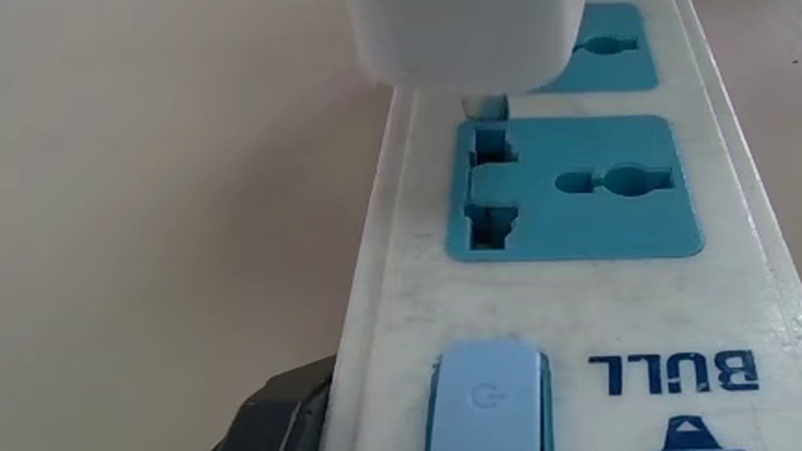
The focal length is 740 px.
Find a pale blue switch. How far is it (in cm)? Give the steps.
Location: (485, 425)
Endpoints: (431, 420), (541, 420)
Size in the image = 541 − 431 = 110 px
Actual size ≈ 1.1 cm
Distance = focal length × actual size / size in the image = 740 × 1.1 / 110 = 7.4 cm
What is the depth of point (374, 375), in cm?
8.0
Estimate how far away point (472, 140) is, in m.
0.110
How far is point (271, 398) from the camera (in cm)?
8.1
